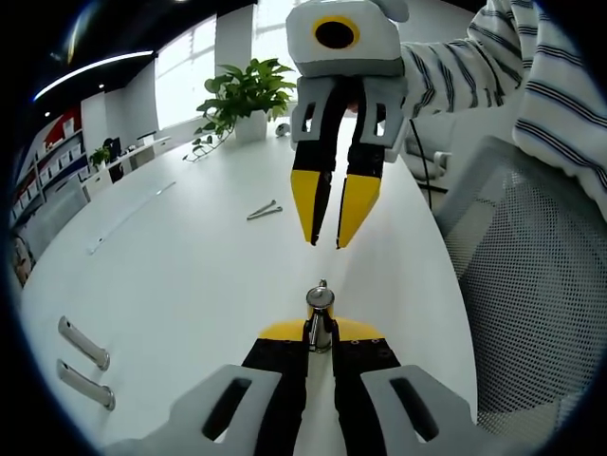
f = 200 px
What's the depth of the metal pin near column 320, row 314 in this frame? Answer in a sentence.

Relative to the camera, the metal pin near column 320, row 314 sits at a depth of 95mm.

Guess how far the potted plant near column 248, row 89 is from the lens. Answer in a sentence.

Seen from the camera, the potted plant near column 248, row 89 lies at a depth of 569mm.

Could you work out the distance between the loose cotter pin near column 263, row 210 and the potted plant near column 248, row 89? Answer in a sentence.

The distance separating the loose cotter pin near column 263, row 210 and the potted plant near column 248, row 89 is roughly 592mm.

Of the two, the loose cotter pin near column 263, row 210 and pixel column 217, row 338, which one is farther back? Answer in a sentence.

Of the pair the loose cotter pin near column 263, row 210 and pixel column 217, row 338, the one farther out is the loose cotter pin near column 263, row 210.

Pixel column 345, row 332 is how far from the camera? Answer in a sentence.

From the lens, pixel column 345, row 332 is about 93mm away.

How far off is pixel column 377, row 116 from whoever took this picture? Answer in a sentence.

Pixel column 377, row 116 lies at roughly 112mm from the camera.

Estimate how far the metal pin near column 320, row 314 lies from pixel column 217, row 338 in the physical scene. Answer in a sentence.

The vector from pixel column 217, row 338 to the metal pin near column 320, row 314 has a length of 99mm.

